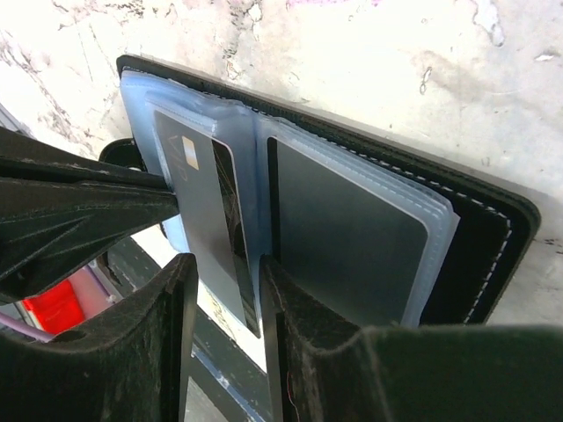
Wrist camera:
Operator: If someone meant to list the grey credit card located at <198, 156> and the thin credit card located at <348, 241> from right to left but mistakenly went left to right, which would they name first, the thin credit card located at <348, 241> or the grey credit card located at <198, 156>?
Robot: the grey credit card
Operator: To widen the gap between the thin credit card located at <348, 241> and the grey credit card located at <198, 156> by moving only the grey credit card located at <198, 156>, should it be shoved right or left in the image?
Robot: left
